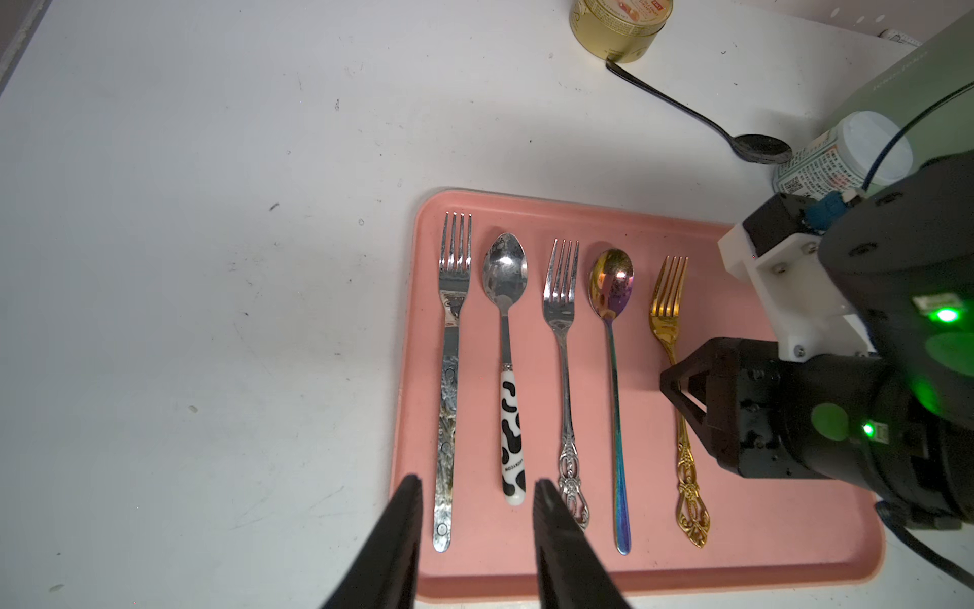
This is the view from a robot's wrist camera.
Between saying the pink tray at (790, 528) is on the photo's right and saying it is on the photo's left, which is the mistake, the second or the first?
The second
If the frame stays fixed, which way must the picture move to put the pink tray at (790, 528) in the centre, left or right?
Left
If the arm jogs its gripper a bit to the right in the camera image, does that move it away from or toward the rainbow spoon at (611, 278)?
Toward
